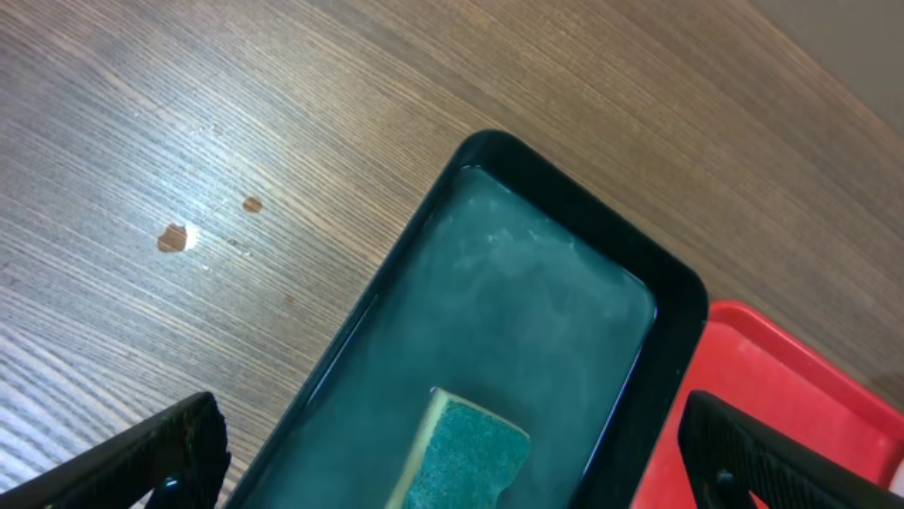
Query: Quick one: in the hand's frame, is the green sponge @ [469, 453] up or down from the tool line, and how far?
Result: down 0.127 m
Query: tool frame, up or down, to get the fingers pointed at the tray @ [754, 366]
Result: down
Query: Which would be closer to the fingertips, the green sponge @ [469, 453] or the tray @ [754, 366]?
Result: green sponge
